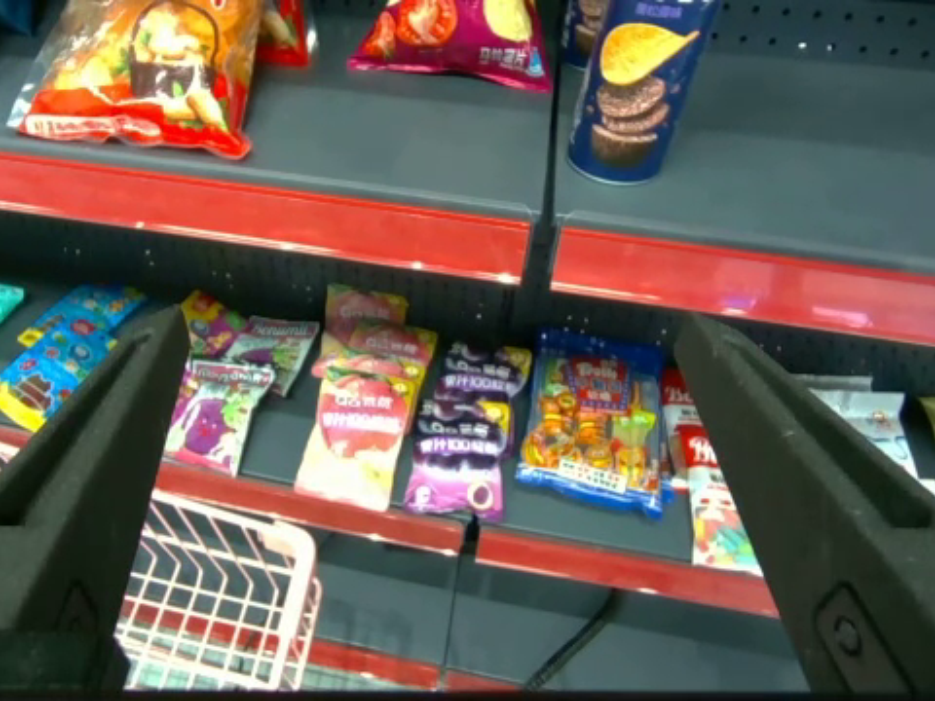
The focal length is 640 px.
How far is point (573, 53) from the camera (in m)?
0.544
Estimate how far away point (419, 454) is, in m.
0.743
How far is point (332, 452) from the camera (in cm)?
74.5
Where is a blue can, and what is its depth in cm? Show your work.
Location: (651, 39)
Edges: (587, 65), (684, 99)
Size in the image = √((684 − 587)² + (99 − 65)²) = 103 px
Actual size ≈ 6.3 cm
Depth = focal length × actual size ÷ size in the image = 640 × 6.3 ÷ 103 = 39.1 cm
